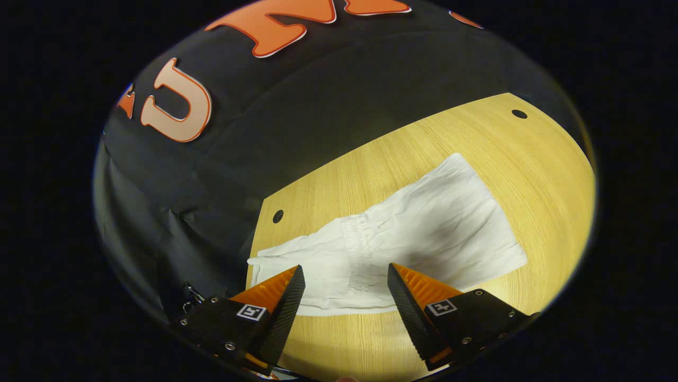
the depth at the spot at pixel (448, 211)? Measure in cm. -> ~21.3 centimeters.
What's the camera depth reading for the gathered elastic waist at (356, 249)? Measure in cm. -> ~29.9 centimeters.
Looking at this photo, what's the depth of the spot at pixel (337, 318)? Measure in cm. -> ~26.3 centimeters.
